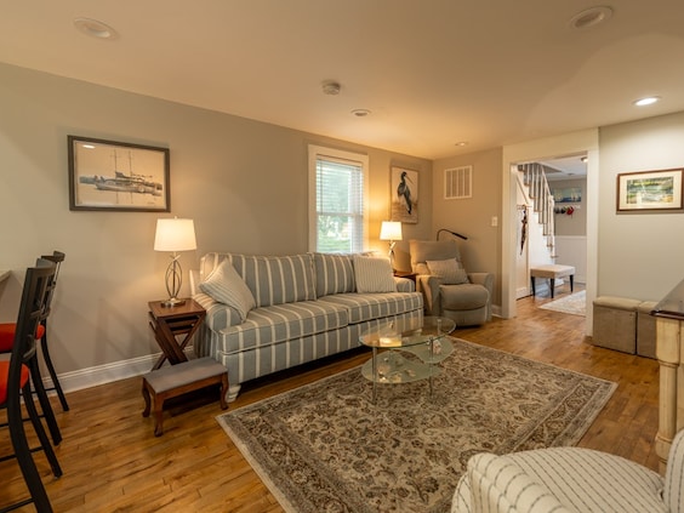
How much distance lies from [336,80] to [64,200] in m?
2.24

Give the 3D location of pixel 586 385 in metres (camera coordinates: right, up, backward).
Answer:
(1.90, -1.00, -2.61)

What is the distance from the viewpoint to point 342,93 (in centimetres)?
285

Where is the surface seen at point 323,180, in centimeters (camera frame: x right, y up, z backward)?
(-22, 92, -414)

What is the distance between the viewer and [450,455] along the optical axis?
1806 mm

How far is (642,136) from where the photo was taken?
11.3 feet

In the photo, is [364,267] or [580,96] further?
[364,267]

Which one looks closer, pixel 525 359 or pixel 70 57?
pixel 70 57

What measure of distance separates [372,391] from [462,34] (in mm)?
2395

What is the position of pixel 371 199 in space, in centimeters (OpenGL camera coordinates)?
(41, 78, -465)

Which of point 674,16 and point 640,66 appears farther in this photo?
point 640,66

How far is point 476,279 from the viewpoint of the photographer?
4.49 m

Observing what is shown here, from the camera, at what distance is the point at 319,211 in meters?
4.13

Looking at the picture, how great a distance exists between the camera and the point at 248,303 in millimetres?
2828

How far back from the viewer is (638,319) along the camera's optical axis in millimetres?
3282

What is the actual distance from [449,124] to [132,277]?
3.38m

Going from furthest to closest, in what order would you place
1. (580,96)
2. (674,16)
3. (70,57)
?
(580,96) > (70,57) > (674,16)

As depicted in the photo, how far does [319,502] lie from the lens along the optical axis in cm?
152

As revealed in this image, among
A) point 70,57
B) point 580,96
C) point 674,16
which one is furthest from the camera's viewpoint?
point 580,96

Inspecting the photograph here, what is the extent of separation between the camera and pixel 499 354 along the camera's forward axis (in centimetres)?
326

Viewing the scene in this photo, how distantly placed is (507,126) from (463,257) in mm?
2009

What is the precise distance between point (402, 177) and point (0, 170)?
13.7 ft

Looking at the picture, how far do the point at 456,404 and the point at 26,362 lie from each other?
2.44 meters
